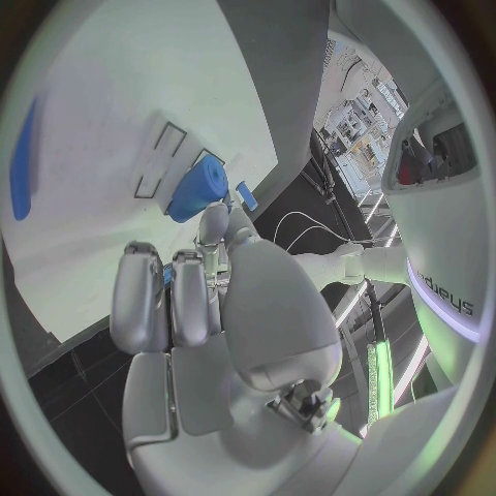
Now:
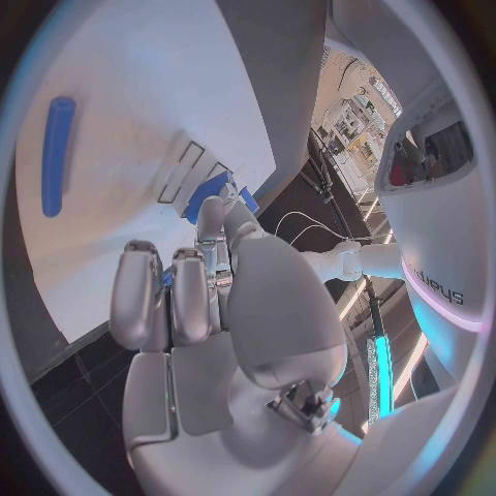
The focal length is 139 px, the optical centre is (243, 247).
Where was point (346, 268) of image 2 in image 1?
[348, 271]
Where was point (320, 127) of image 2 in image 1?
[323, 128]
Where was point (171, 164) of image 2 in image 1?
[148, 153]
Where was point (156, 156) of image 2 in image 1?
[130, 144]
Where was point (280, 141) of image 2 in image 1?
[280, 133]
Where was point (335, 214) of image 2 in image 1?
[337, 215]
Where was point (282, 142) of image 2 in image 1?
[283, 135]
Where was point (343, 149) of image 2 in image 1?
[345, 151]
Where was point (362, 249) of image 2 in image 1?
[364, 252]
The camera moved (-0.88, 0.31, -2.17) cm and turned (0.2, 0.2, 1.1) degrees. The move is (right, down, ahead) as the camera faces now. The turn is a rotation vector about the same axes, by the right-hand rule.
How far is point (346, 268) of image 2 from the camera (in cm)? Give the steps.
In image 1: (348, 271)
Lens distortion: too large to triangulate
Estimated depth ≈ 40.6 cm
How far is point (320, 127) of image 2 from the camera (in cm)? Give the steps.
In image 1: (323, 128)
Lens distortion: too large to triangulate
Estimated depth ≈ 222.9 cm
